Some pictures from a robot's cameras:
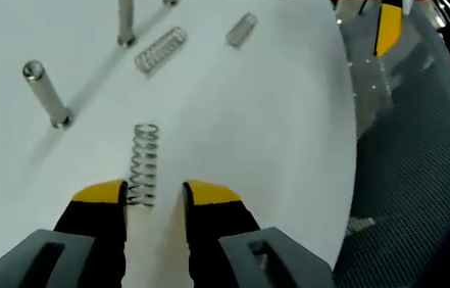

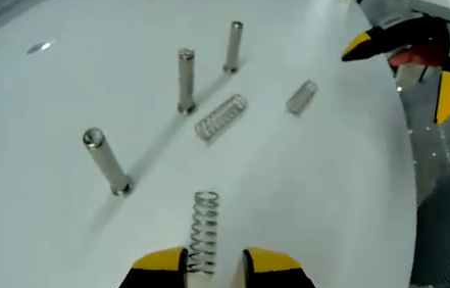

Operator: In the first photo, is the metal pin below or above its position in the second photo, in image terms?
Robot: above
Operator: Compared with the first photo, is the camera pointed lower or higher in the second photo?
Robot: higher
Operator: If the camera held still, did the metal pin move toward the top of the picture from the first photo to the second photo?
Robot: no
